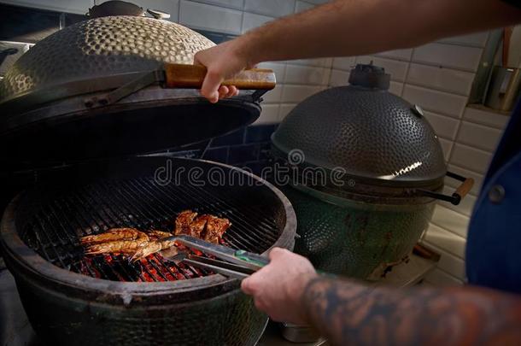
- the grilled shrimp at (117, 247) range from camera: 0.959 m
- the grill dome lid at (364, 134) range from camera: 1.171 m
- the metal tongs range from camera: 0.800 m
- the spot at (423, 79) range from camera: 1.697 m
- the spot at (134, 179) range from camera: 1.287 m
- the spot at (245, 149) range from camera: 1.752 m
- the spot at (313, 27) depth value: 0.842 m
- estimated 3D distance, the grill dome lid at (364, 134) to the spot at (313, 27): 0.417 m
